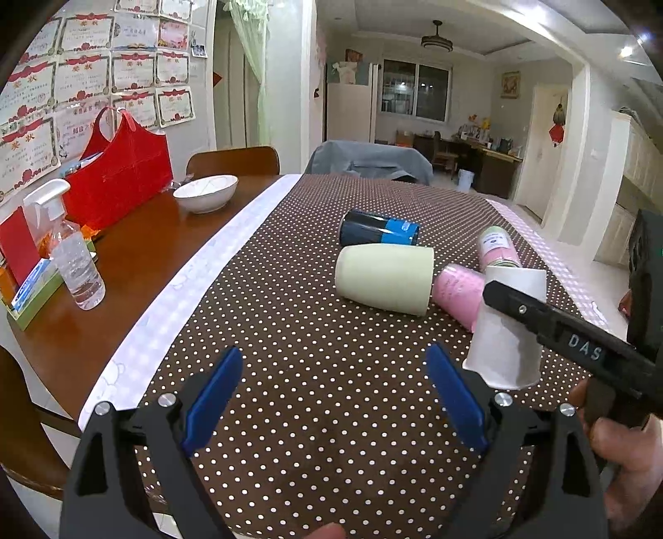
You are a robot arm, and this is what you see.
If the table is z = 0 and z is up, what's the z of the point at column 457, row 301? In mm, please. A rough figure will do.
Its height is 33mm.
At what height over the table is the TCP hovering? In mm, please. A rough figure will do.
The tips are 102mm up.
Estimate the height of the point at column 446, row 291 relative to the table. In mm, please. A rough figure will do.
Its height is 34mm.
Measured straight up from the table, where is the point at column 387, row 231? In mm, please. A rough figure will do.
Its height is 54mm.
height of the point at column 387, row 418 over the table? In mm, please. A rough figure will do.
It's 0mm up.
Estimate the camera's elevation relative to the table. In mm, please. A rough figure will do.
It's 208mm up.
